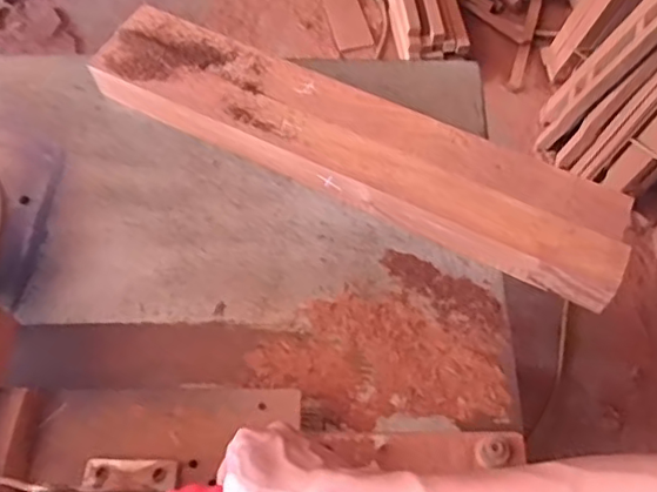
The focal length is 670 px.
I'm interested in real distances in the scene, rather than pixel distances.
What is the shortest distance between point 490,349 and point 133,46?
51.3 cm

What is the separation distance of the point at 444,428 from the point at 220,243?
28.9cm

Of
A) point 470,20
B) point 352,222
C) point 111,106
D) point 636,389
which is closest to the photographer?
point 352,222

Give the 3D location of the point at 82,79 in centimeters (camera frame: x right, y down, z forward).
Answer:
(-29.6, -20.4, 81.3)

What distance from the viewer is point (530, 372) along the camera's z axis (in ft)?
4.77

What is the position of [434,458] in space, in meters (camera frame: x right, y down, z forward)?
(0.091, 0.177, 0.588)

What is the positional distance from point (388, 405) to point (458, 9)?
1.41m

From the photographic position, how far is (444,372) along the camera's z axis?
2.109 feet

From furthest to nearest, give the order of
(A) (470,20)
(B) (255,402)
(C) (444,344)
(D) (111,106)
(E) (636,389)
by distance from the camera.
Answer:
(A) (470,20) > (E) (636,389) > (D) (111,106) > (C) (444,344) > (B) (255,402)

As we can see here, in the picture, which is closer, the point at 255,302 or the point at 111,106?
the point at 255,302

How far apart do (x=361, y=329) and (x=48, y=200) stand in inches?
14.38

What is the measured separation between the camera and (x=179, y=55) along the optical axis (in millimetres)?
754

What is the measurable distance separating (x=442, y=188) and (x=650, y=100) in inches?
36.46

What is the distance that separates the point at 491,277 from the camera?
683 mm

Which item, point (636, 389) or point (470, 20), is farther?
point (470, 20)

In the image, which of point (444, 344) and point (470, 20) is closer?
point (444, 344)

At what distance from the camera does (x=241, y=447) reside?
473 mm

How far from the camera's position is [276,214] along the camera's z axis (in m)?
0.73

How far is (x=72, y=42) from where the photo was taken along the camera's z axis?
188.5 centimetres

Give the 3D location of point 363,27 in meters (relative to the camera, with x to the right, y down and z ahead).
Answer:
(0.103, -0.636, 1.877)

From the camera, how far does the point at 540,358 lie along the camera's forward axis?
4.753 feet

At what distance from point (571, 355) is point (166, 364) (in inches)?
40.91

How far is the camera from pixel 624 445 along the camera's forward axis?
1.36 meters
